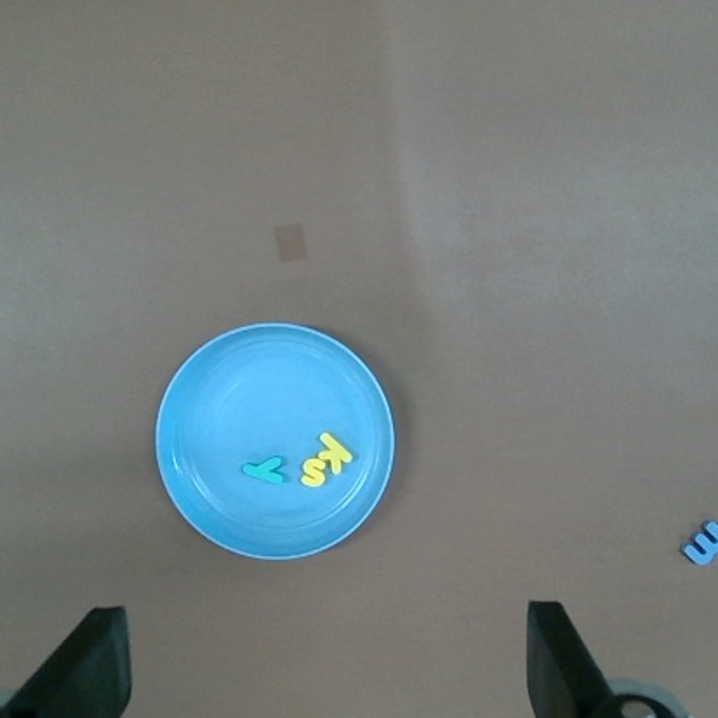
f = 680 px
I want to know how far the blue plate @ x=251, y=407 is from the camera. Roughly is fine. Roughly 23 in.
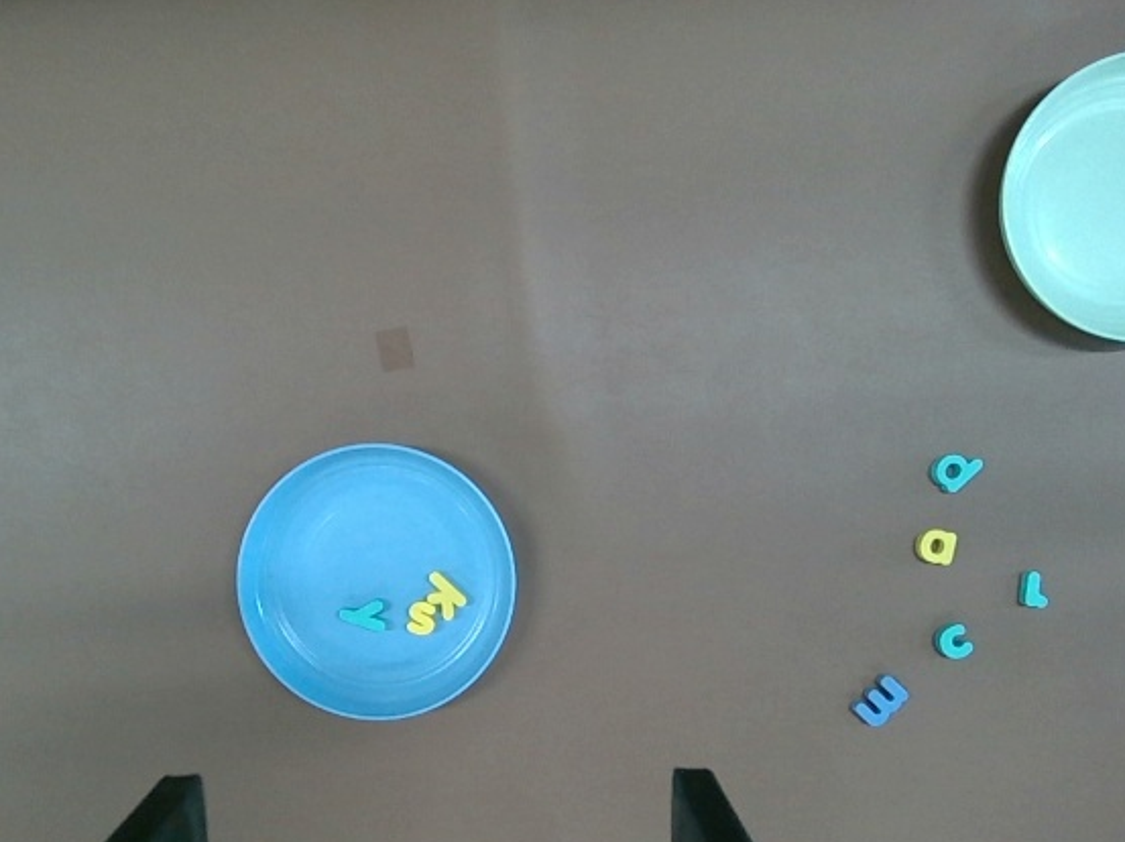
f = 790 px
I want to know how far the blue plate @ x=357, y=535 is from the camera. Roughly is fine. Roughly 23 in.
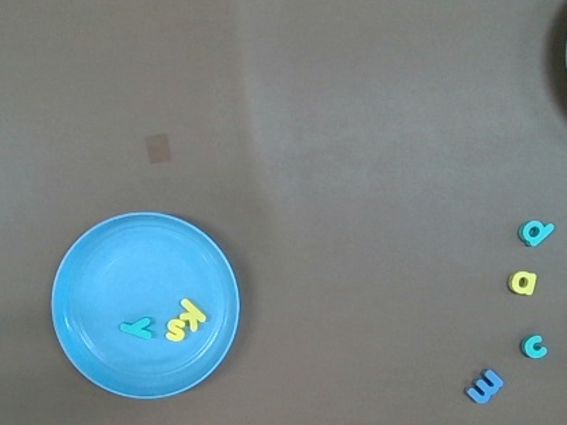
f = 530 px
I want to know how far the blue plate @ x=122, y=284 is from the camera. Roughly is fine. Roughly 23 in.
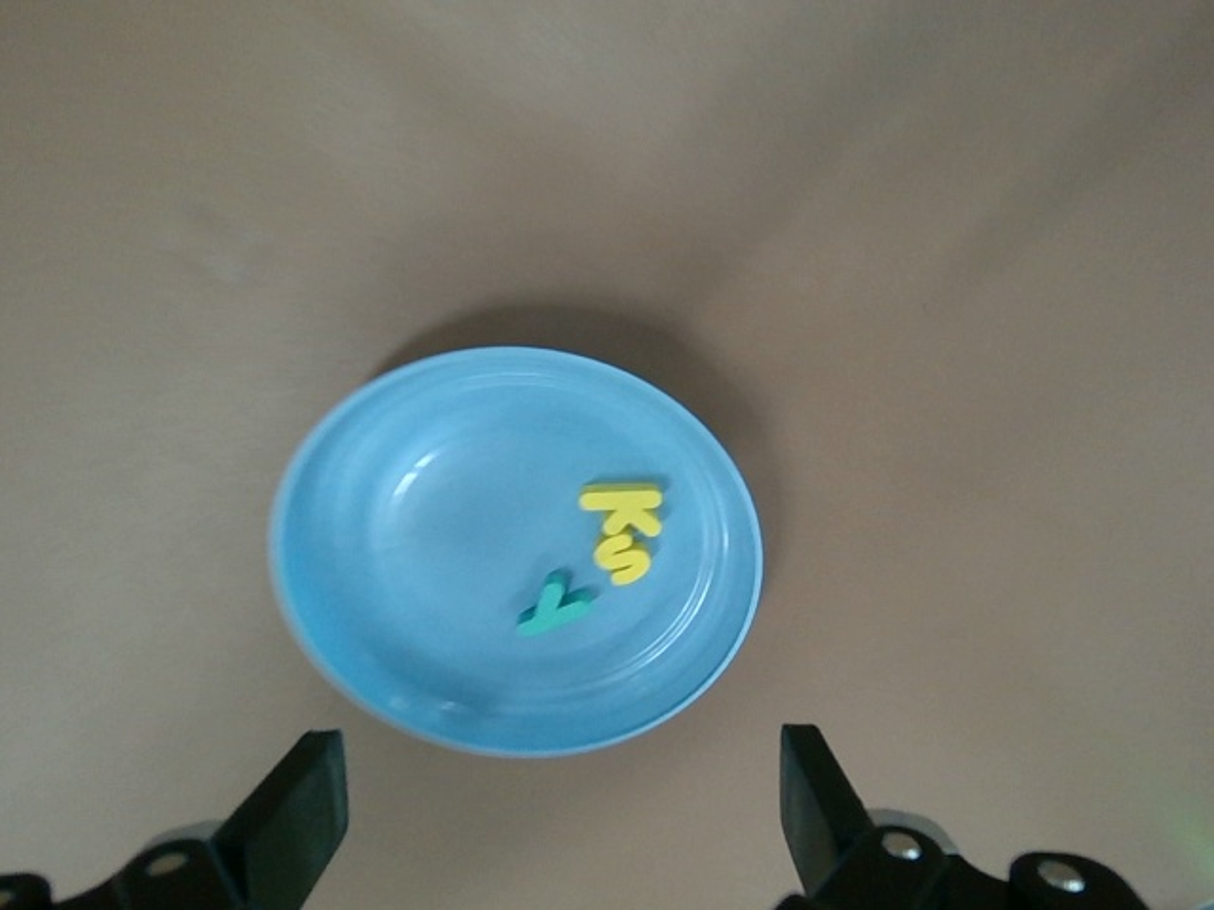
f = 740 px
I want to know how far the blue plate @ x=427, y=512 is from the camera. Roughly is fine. Roughly 12 in.
